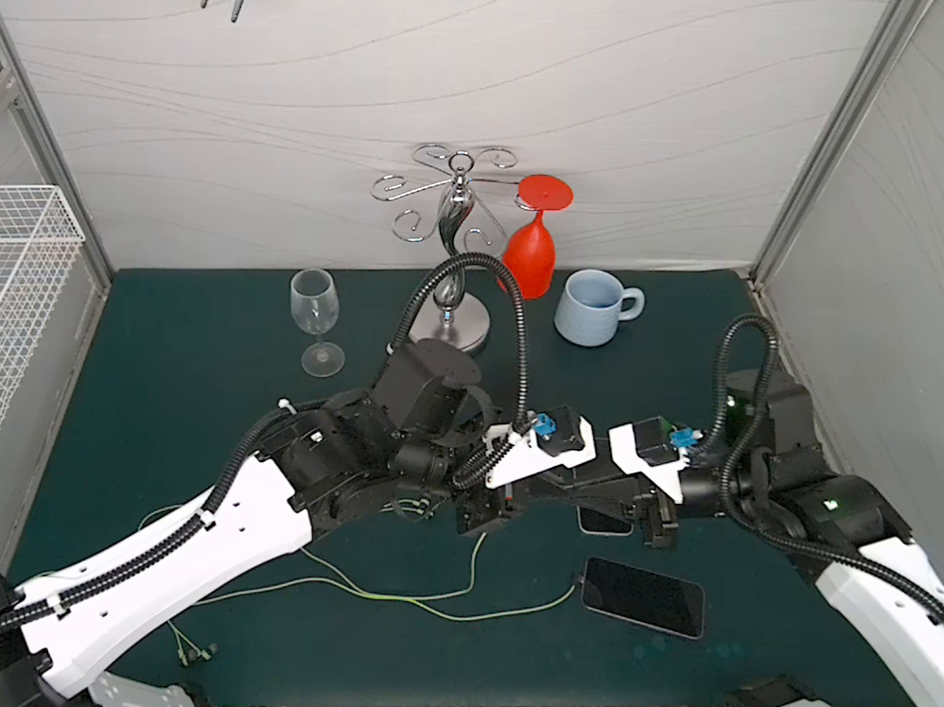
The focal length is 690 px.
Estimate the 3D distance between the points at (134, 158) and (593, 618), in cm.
93.5
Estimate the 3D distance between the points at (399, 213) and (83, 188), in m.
0.562
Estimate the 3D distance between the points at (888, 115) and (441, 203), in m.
0.640
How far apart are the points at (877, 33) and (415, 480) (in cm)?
90.3
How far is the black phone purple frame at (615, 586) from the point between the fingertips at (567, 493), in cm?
30.7
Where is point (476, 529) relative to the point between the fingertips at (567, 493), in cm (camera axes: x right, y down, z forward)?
-9.0, 1.7, -5.9
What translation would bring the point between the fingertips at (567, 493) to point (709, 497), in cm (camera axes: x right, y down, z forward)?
11.6, -0.5, -3.9
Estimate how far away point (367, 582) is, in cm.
87.6
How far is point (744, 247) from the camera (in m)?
1.244
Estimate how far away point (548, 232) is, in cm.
98.6
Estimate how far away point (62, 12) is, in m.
0.912
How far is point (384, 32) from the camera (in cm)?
92.6
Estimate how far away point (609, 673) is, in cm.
83.6
